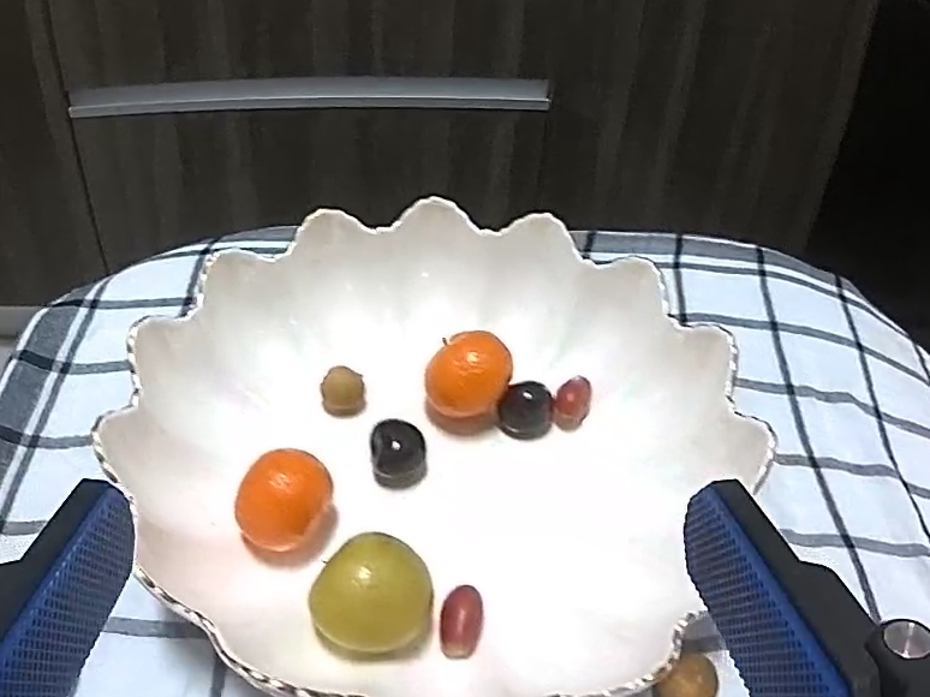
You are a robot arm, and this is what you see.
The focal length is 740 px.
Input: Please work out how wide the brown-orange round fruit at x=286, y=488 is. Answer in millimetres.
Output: 35 millimetres.
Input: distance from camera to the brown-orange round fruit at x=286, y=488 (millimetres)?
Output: 288 millimetres.
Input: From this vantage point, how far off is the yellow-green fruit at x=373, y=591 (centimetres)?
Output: 25.1 centimetres.
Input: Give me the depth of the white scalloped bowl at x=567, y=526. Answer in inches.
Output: 12.7 inches.
